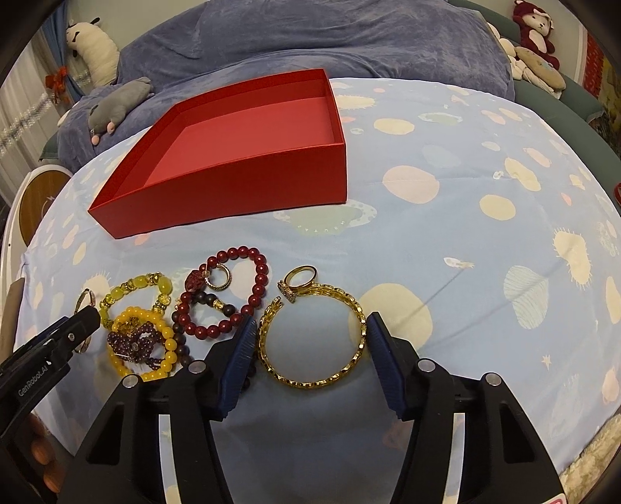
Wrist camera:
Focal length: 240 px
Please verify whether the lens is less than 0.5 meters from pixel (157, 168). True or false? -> true
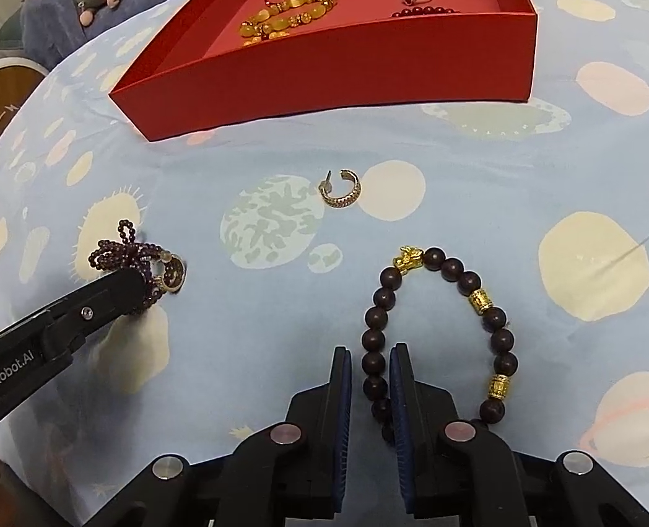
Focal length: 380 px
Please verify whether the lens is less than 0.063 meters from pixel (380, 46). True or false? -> false
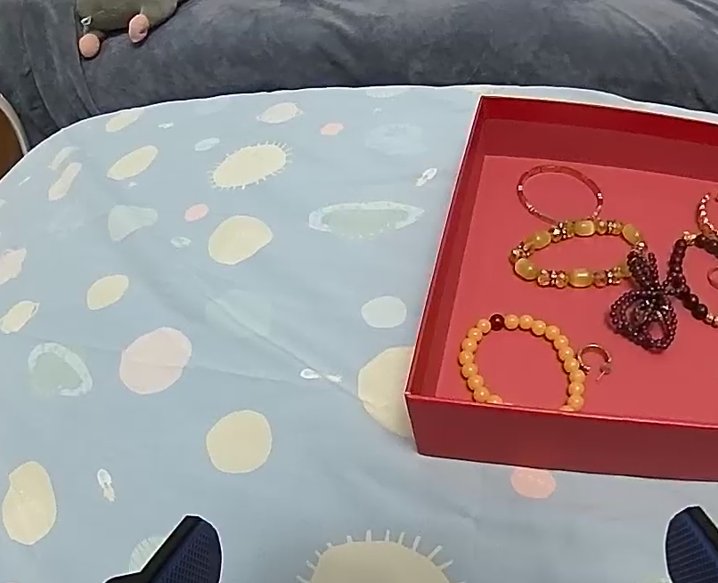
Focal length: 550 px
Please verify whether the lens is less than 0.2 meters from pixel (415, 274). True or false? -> false
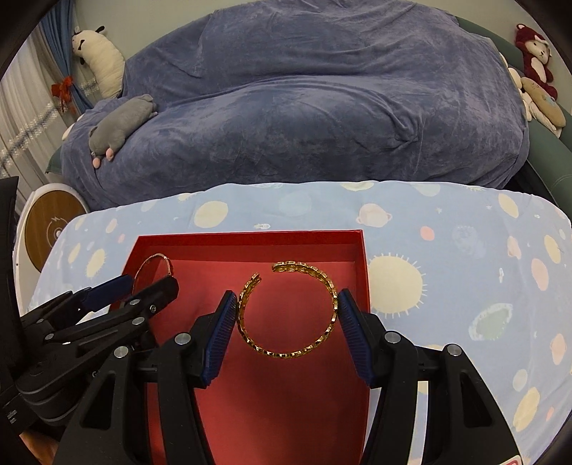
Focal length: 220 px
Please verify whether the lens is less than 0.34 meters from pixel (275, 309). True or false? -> true
